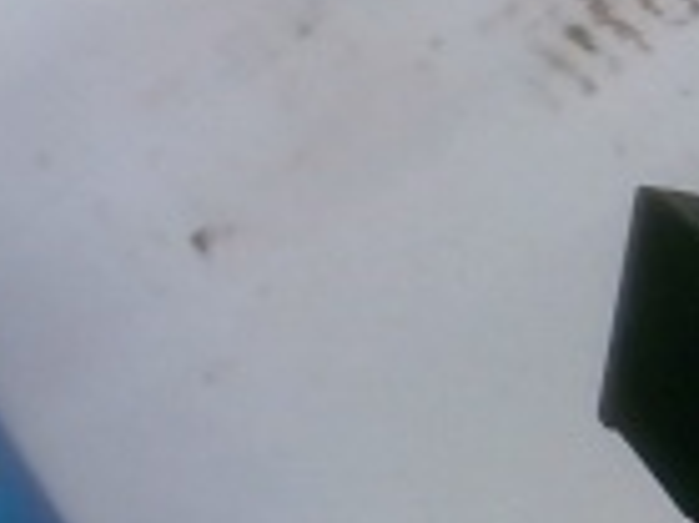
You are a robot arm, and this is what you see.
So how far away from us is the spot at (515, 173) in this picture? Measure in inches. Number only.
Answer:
14.0
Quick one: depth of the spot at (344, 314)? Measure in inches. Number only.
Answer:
13.6
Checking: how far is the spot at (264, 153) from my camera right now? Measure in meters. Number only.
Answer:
0.349
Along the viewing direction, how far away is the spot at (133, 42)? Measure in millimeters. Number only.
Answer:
348
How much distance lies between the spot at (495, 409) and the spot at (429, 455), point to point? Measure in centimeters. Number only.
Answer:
2.4
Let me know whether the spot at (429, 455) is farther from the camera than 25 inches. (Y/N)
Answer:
N
